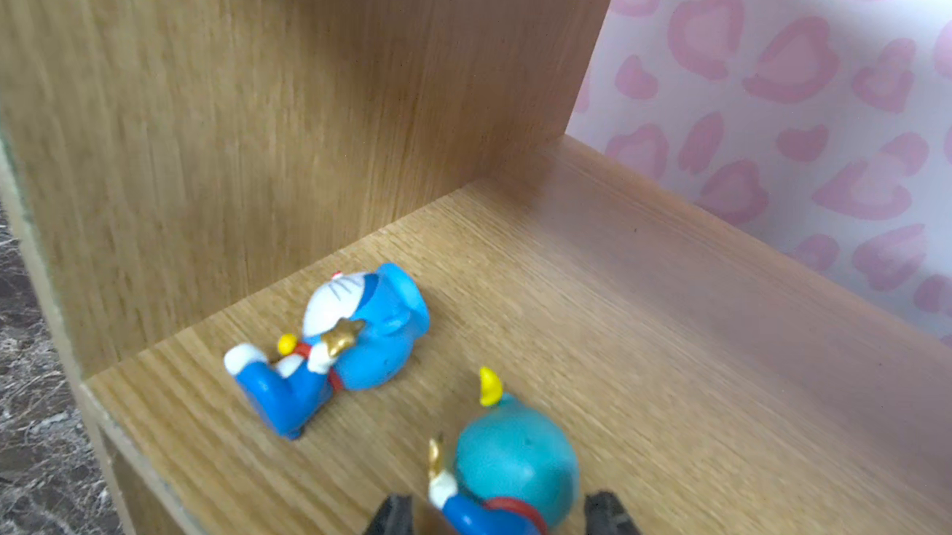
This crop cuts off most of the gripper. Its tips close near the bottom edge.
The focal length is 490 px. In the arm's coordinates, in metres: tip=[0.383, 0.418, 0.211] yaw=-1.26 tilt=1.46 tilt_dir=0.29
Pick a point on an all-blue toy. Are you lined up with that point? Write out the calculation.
All-blue toy: at (509, 497)
Where the gripper would land if it went straight down: (500, 521)
Error right in the image ≈ 0.001 m
Error up in the image ≈ 0.004 m
Image right, in the arm's axes = (cos(yaw), sin(yaw)) = (cos(-1.26), sin(-1.26)) = (0.306, -0.952)
Image up, in the arm's axes = (-sin(yaw), cos(yaw)) = (0.952, 0.306)
Move = error right × image right + error up × image up = 0.001 × (0.306, -0.952) + 0.004 × (0.952, 0.306) = (0.004, 0.000) m
Goal = tip + move = (0.383, 0.418) + (0.004, 0.000) = (0.387, 0.418) m
Distance to move = √(0.004² + 0.000²) = 0.004 m
Lined up (within 0.02 m)? 0.004 < 0.02, so yes
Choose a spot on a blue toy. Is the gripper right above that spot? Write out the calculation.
Blue toy: at (368, 311)
Where the gripper would land if it went straight down: (500, 521)
Error right in the image ≈ -0.036 m
Error up in the image ≈ 0.040 m
Image right, in the arm's axes = (cos(yaw), sin(yaw)) = (cos(-1.26), sin(-1.26)) = (0.306, -0.952)
Image up, in the arm's axes = (-sin(yaw), cos(yaw)) = (0.952, 0.306)
Move = error right × image right + error up × image up = -0.036 × (0.306, -0.952) + 0.040 × (0.952, 0.306) = (0.027, 0.047) m
Goal = tip + move = (0.383, 0.418) + (0.027, 0.047) = (0.410, 0.465) m
Distance to move = √(0.027² + 0.047²) = 0.054 m
Lined up (within 0.02 m)? 0.054 ≥ 0.02, so no
